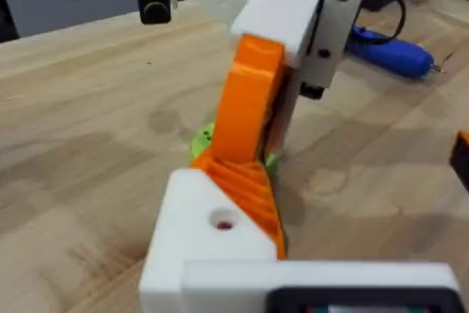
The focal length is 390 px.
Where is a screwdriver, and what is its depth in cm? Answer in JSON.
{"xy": [394, 53], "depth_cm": 57.4}
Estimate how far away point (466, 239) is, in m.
0.362
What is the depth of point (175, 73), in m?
0.521
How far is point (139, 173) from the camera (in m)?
0.377
